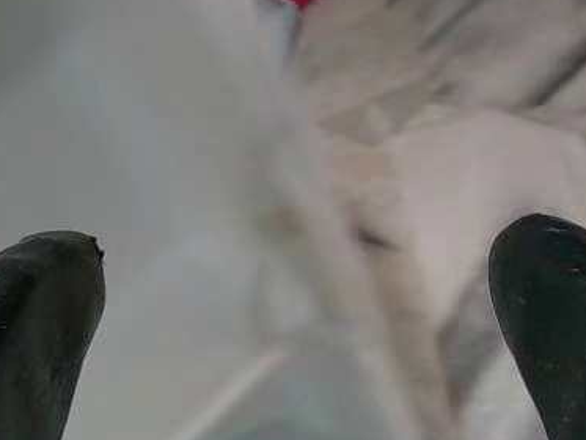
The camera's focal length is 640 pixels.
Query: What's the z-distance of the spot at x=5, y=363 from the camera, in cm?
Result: 6.5
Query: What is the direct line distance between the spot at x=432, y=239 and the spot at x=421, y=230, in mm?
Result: 26
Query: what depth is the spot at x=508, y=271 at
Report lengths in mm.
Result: 100
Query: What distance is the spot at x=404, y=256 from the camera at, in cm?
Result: 102.6
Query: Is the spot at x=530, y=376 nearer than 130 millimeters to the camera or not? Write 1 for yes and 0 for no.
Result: 1
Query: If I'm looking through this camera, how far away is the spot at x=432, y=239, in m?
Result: 1.032
